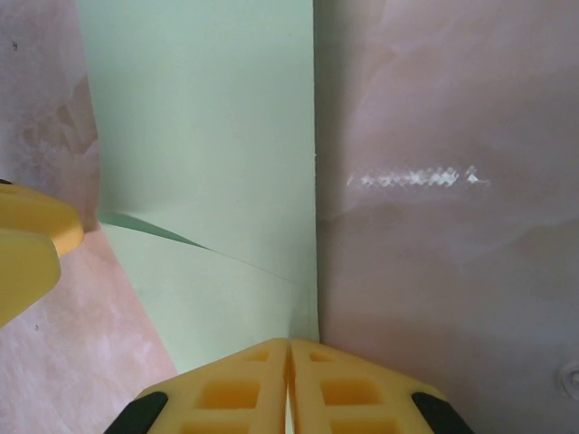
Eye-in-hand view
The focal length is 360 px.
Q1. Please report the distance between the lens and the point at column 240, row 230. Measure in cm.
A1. Estimated at 10 centimetres.

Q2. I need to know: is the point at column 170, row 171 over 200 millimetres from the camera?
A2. no

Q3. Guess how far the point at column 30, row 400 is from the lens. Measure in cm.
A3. The depth is 21 centimetres.

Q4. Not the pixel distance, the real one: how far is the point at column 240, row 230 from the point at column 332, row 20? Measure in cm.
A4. Just about 5 centimetres.

